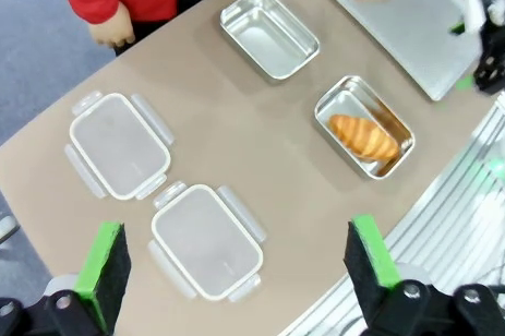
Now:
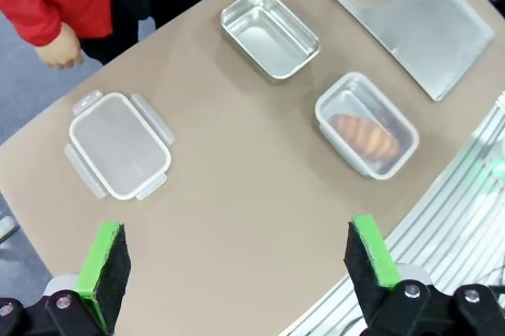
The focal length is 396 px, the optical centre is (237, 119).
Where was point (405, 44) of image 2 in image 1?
[404, 44]
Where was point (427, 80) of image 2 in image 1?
[426, 80]
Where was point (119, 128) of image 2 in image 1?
[119, 128]
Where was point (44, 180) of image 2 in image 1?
[44, 180]
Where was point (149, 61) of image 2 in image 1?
[149, 62]
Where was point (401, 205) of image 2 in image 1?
[400, 205]
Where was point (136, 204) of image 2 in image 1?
[136, 204]
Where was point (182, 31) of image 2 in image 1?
[182, 31]
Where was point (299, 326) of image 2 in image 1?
[298, 326]
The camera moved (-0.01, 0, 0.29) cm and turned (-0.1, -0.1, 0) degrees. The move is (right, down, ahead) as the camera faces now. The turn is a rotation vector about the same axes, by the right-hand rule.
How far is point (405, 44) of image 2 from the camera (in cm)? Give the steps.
Match in image 1: (404, 44)
Lens distortion: too large to triangulate
Depth by eye ~ 82.0 cm
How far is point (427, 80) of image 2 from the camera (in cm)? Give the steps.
Match in image 1: (426, 80)
Lens distortion: too large to triangulate
Depth by eye ~ 79.6 cm
